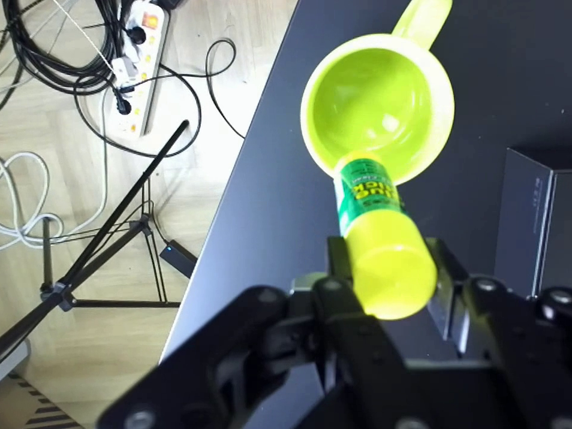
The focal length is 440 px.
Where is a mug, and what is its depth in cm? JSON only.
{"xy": [378, 97], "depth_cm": 32.7}
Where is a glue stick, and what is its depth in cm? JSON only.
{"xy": [394, 271], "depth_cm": 14.8}
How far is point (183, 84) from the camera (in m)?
1.07
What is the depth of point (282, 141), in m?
0.35
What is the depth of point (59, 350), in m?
1.38
